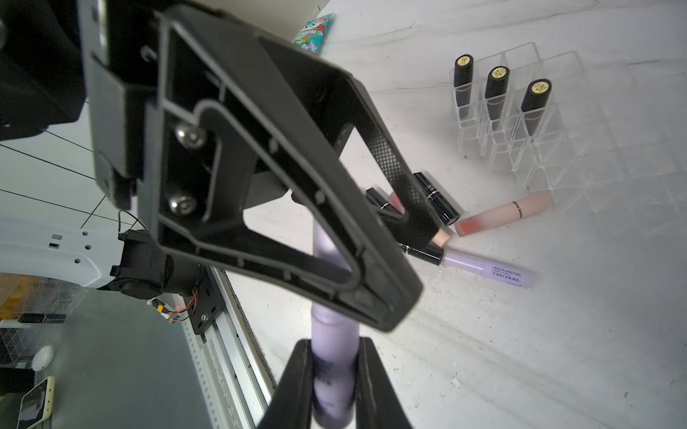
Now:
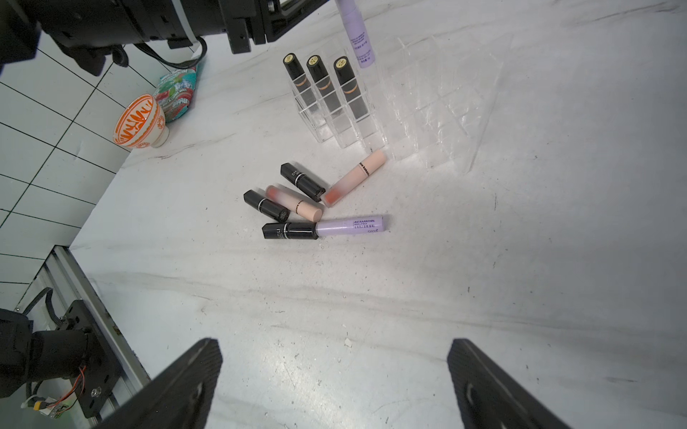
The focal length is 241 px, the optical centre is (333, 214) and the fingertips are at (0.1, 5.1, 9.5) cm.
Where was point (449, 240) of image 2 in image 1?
[613, 331]
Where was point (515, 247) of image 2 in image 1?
out of view
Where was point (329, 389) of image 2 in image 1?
[425, 415]
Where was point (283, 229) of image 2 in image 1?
[407, 245]
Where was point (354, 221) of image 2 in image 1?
[493, 266]
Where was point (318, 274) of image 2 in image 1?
[433, 301]
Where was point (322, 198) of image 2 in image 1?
[455, 225]
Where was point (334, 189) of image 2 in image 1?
[474, 221]
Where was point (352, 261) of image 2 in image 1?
[477, 303]
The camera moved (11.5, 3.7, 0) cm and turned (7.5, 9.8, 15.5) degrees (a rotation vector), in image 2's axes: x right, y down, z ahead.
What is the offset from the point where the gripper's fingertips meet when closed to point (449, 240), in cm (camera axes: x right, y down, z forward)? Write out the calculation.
In image 1: (613, 331)
Lens distortion: small
Corrected for the turn = (613, 331) rotated by (-7.5, -9.8, -15.5) degrees = (563, 282)
Disparity in x = 563 − 449 = 114 px
Pixels from centre = 563 − 333 = 230 px
Depth = (focal length × move right − pixels from centre × move ahead) / disparity = (241 × 11.5 − 230 × 0) / 114 = (2771.5 − 0) / 114 = 2771.5 / 114 = 24.3 cm
Right of the camera ≈ 11.8 cm
Down from the camera ≈ 2.5 cm
Offset = (right, down, depth) − fingertips = (11.8, 2.5, 24.3) − (0.1, 5.1, 9.5) = (11.7, -2.6, 14.8) cm
If I closed now, would that point be between the fingertips? no
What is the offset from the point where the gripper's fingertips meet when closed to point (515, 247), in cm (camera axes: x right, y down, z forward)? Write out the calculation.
In image 1: out of view, so can't triangulate
Depth by eye ≈ 22.5 cm
Right of the camera ≈ 17.0 cm
Down from the camera ≈ 2.9 cm
Offset = (right, down, depth) − fingertips = (17.0, 2.9, 22.5) − (0.1, 5.1, 9.5) = (16.9, -2.2, 13.0) cm
If I closed now, would that point be between the fingertips? no
